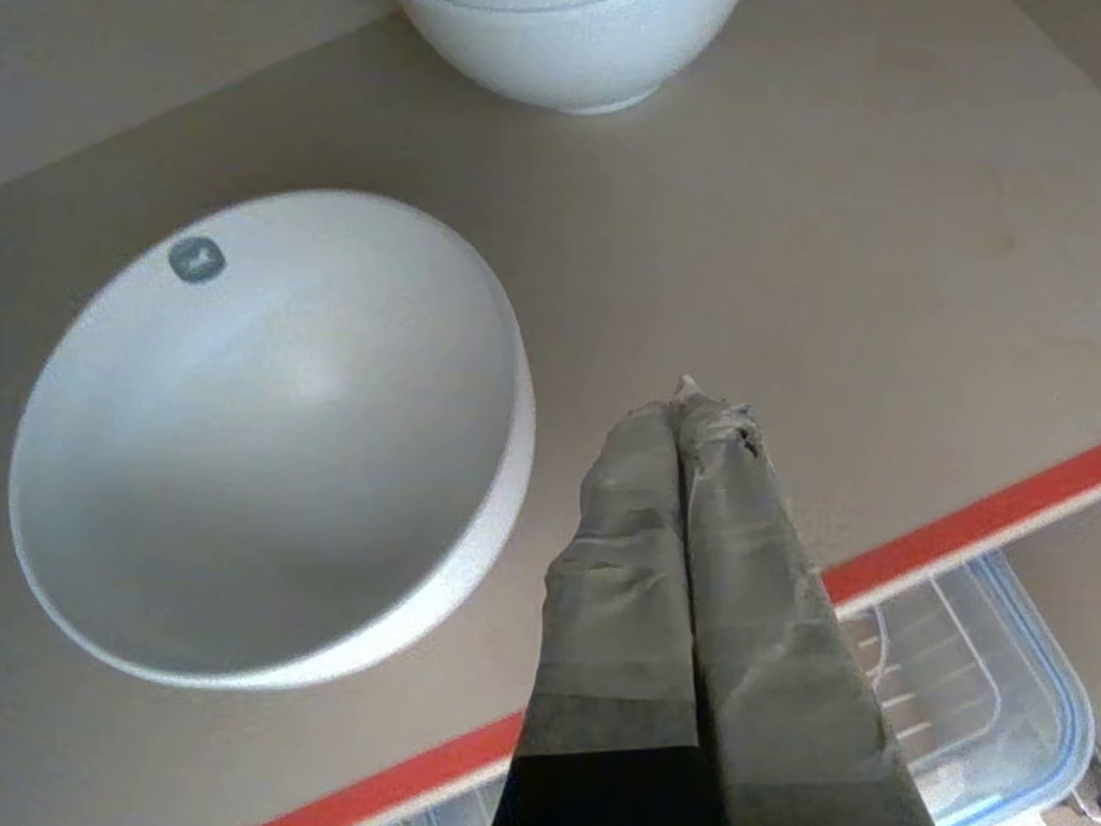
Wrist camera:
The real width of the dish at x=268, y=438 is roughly 11.9 cm.
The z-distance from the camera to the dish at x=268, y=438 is 22.1 cm.
